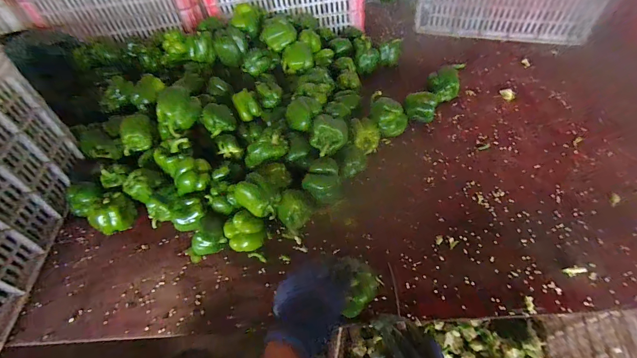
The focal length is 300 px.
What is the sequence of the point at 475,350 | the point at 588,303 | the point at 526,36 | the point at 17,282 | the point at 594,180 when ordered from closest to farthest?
the point at 588,303, the point at 17,282, the point at 594,180, the point at 475,350, the point at 526,36

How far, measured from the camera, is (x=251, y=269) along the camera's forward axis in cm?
55.2

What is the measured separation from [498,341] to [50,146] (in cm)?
111.5

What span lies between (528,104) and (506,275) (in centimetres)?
47.4

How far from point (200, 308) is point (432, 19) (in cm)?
101.6

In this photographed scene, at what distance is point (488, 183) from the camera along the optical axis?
2.048 feet

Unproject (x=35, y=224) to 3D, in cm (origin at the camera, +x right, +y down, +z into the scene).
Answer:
(-55.0, 8.8, 59.2)

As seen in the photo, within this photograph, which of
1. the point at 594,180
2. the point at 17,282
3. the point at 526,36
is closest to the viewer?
the point at 17,282

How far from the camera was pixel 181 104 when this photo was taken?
638 millimetres

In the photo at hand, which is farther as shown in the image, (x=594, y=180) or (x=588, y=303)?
(x=594, y=180)

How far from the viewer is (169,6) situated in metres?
0.927

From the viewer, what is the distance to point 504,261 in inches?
20.61

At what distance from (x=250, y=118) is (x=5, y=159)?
1.486 feet

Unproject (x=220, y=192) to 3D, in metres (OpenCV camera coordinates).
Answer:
(-0.190, 0.026, 0.588)

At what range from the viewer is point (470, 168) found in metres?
0.651

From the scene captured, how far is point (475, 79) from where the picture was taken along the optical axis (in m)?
0.838

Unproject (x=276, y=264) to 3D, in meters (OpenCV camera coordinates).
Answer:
(-0.076, 0.154, 0.552)

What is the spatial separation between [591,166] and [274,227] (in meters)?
0.668

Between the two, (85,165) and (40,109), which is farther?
(85,165)

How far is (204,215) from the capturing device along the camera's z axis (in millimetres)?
573

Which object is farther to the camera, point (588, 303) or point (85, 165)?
point (85, 165)

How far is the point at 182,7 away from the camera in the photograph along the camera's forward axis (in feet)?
3.087

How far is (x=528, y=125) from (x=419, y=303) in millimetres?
515
